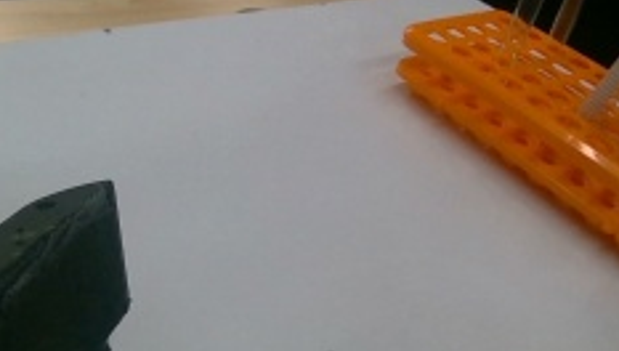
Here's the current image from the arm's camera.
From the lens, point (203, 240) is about 27.8cm away.
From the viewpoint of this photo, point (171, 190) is 30.1cm away.
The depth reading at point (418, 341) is 25.5cm.
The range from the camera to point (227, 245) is 27.9cm.
